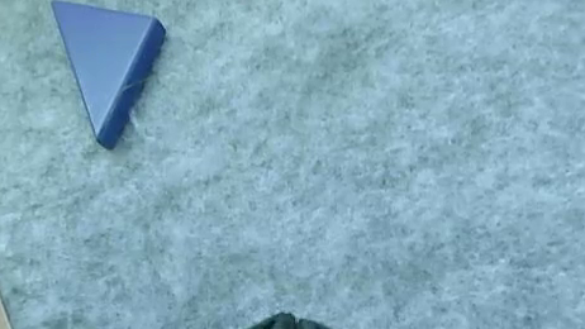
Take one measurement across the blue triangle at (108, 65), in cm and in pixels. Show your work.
Actual size ≈ 3.0 cm
Endpoints: (74, 77), (161, 48)
Size in the image = √((161 - 74)² + (77 - 48)²) = 92 px
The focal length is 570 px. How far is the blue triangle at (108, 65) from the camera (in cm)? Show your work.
Distance from the camera = focal length · actual size / size in the image = 570 · 3.0 / 92 = 18.6 cm
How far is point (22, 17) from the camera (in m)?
0.22
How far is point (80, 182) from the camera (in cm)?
19.0
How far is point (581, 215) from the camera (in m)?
0.15
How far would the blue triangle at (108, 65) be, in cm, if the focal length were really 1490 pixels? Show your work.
Distance from the camera = focal length · actual size / size in the image = 1490 · 3.0 / 92 = 48.6 cm
